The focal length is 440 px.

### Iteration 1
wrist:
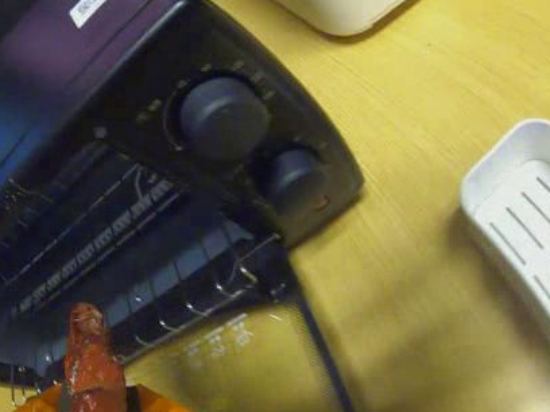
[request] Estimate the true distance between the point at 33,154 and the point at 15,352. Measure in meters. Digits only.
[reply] 0.250
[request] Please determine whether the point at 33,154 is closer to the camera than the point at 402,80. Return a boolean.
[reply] true
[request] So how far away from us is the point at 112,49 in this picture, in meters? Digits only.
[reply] 0.154

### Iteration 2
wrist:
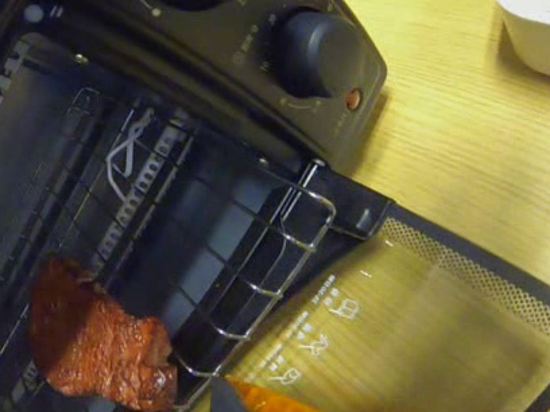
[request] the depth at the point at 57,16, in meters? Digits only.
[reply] 0.097
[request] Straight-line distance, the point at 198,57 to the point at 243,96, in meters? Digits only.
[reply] 0.025
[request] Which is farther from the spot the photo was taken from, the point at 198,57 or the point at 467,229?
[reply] point at 467,229
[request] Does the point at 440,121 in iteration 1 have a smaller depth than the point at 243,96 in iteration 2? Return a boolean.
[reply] false
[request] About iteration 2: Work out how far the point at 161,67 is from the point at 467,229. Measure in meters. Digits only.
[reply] 0.157

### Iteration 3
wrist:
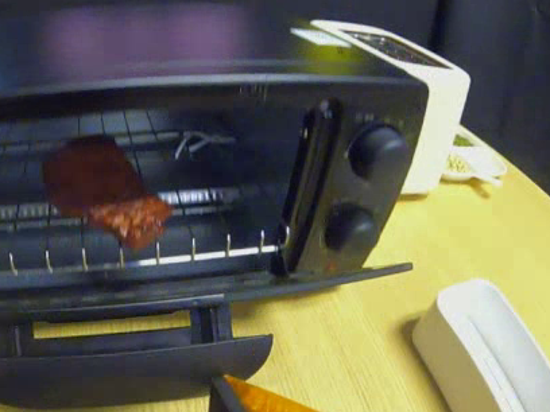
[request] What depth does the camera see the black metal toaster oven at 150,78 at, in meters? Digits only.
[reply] 0.182
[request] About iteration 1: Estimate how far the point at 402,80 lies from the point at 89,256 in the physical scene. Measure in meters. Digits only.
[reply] 0.308
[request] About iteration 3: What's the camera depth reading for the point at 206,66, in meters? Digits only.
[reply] 0.205
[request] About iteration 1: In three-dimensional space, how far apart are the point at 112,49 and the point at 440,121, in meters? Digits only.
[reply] 0.225
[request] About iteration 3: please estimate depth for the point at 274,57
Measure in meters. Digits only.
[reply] 0.235
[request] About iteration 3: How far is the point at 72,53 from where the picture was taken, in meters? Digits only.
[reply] 0.207
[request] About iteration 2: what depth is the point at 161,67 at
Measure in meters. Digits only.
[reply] 0.127
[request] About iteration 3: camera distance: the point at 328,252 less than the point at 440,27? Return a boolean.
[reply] true
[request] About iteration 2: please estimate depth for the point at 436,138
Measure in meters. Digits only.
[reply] 0.218
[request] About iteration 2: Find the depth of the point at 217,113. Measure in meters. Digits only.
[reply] 0.151
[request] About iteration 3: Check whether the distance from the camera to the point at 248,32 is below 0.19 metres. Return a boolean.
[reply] false
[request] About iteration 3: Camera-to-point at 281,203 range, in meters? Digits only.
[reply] 0.286
